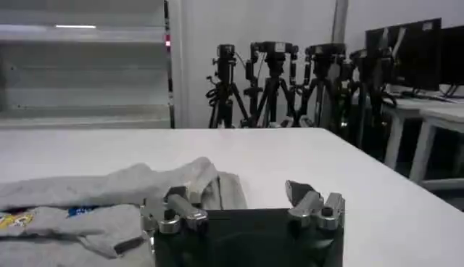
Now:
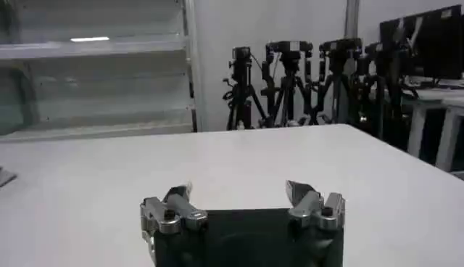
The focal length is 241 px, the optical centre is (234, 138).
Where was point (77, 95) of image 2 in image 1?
[53, 83]
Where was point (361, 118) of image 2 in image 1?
[342, 124]
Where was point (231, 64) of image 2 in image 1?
[215, 62]
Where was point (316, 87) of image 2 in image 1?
[300, 90]
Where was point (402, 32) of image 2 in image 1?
[385, 41]
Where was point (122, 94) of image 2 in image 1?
[101, 86]
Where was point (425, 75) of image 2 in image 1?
[405, 84]
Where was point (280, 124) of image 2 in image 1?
[262, 125]
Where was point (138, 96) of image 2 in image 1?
[118, 89]
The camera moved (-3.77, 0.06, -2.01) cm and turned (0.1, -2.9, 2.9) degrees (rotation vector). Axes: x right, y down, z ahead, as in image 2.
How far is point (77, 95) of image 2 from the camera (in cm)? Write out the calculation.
Same point in image 1: (53, 83)
Lens distortion: small
Corrected for the turn = (53, 83) rotated by (-0.1, 2.9, -2.9) degrees = (69, 94)
Shift in x = 69 − 77 = -8 px, too small to triangulate
Depth by eye ≈ 136.0 cm
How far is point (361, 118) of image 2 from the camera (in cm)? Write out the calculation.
Same point in image 1: (342, 124)
Lens distortion: small
Corrected for the turn = (342, 124) rotated by (-0.1, 2.9, -2.9) degrees = (356, 118)
Shift in x = 356 − 361 = -5 px, too small to triangulate
Depth by eye ≈ 117.3 cm
